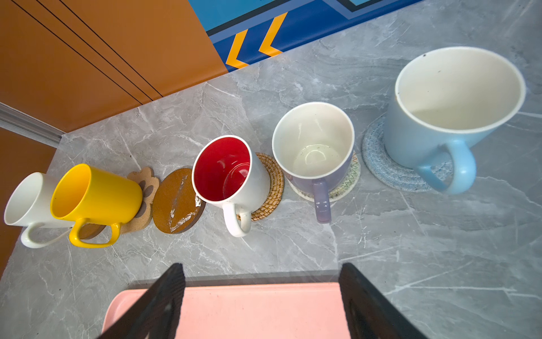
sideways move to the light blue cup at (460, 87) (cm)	20 right
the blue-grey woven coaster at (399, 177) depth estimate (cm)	24
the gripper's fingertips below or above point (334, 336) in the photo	above
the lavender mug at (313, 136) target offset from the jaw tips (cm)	7 right; 0 up; 19 forward
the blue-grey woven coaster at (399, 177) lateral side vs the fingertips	right
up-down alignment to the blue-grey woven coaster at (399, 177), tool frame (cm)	3 down
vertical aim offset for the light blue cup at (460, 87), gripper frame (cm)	7 up
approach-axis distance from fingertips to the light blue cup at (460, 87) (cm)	13
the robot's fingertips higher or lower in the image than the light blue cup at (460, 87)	lower
